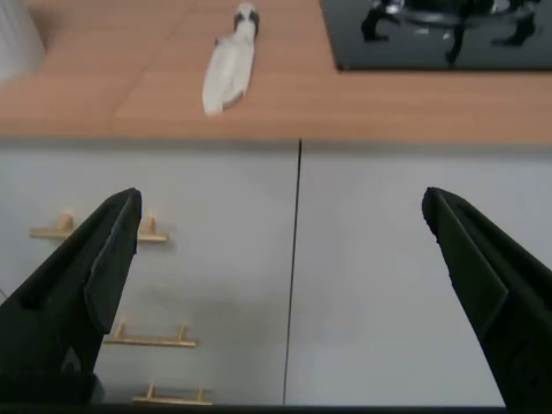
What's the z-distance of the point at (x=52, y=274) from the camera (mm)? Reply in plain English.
From the lens, the point at (x=52, y=274) is about 83 millimetres away.
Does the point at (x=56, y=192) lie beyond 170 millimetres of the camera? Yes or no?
yes
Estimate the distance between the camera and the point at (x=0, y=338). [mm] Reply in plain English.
The point at (x=0, y=338) has a depth from the camera of 66 millimetres.
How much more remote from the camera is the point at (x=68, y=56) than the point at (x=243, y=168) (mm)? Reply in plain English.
The point at (x=68, y=56) sits deeper in the scene than the point at (x=243, y=168), by 49 millimetres.
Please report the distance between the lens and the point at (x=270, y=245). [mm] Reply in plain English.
The depth of the point at (x=270, y=245) is 384 millimetres.
